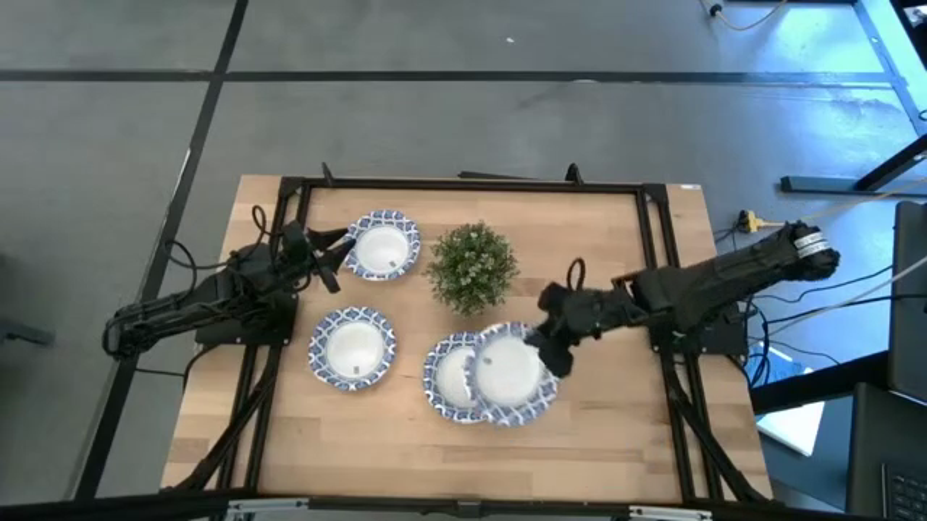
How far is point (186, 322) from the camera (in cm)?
90.6
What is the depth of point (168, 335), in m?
0.917
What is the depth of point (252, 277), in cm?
80.1
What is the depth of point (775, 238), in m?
0.669
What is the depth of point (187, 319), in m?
0.908
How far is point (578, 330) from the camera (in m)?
0.773
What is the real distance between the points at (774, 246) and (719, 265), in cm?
7.8
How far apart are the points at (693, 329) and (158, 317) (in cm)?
101.6
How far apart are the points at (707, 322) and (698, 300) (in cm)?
4.6
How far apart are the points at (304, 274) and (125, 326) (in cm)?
32.5
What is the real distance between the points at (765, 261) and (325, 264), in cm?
72.4
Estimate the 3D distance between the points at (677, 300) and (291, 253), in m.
0.659
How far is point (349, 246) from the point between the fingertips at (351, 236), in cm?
3.0
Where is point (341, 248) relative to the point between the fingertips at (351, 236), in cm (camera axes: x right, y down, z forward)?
-1.2, 2.5, -3.3
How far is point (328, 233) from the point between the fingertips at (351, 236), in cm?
4.6
